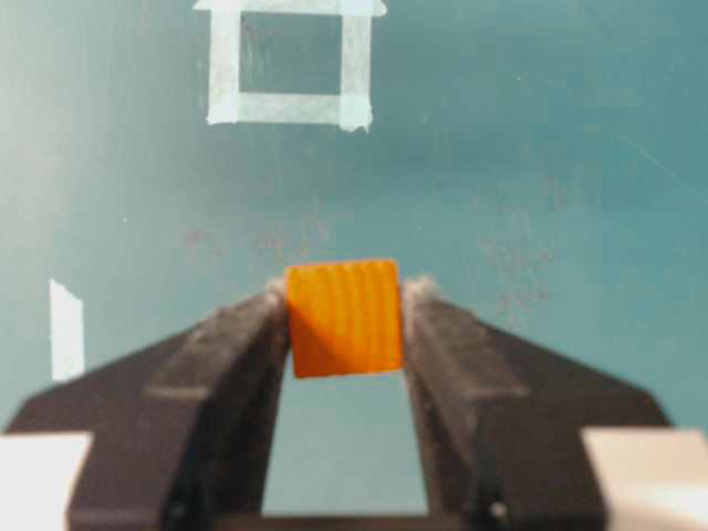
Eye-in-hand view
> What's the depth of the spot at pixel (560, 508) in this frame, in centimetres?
Roughly 6.9 centimetres.
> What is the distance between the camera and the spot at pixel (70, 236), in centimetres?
Roughly 27.6 centimetres.
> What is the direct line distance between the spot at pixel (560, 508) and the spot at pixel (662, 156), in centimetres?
Roughly 26.1 centimetres.
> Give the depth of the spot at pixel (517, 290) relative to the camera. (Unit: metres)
Roughly 0.288 metres.
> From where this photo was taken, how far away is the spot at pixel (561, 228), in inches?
Roughly 11.4 inches.
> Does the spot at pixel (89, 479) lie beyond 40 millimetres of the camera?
Yep.
